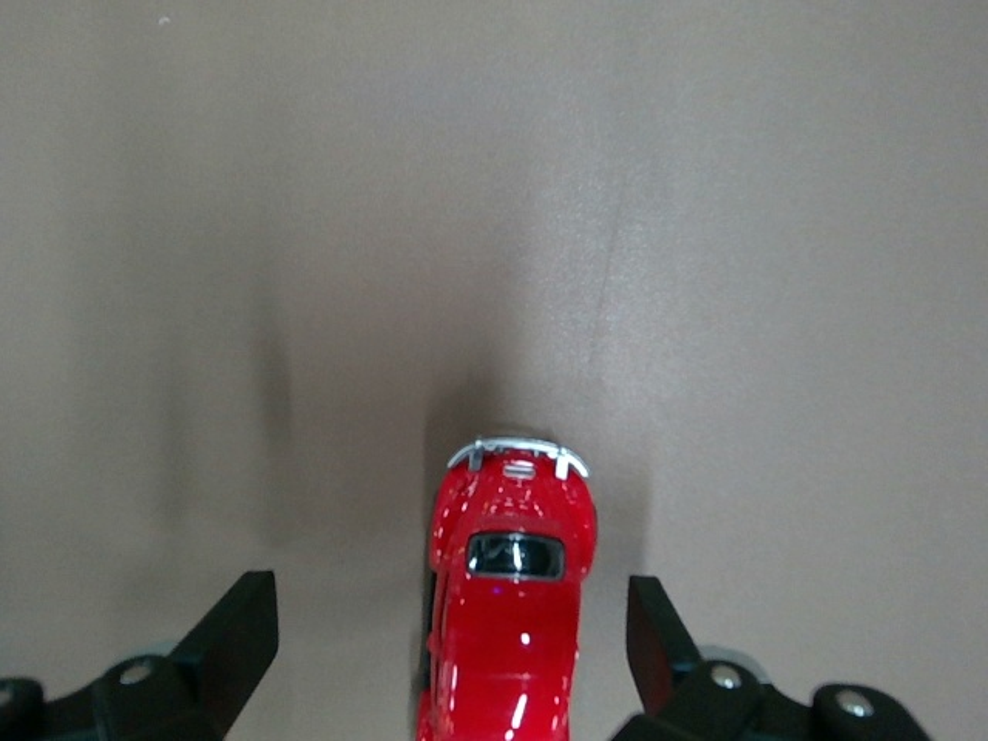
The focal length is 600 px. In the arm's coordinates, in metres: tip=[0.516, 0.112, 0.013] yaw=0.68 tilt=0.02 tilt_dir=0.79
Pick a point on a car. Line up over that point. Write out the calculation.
Car: at (513, 539)
Spot straight below the gripper: (458, 590)
Error right in the picture ≈ 0.014 m
Error up in the picture ≈ 0.019 m
Picture right, in the arm's axes = (cos(yaw), sin(yaw)) = (cos(0.68), sin(0.68)) = (0.778, 0.629)
Picture up, in the arm's axes = (-sin(yaw), cos(yaw)) = (-0.629, 0.778)
Move = error right * picture right + error up * picture up = 0.014 * (0.778, 0.629) + 0.019 * (-0.629, 0.778) = (-0.001, 0.024) m
Goal = tip + move = (0.516, 0.112) + (-0.001, 0.024) = (0.515, 0.136) m
Distance to move = sqrt((-0.001)^2 + 0.024^2) = 0.024 m
Already lined up (within 0.02 m)? 0.024 >= 0.02, so no
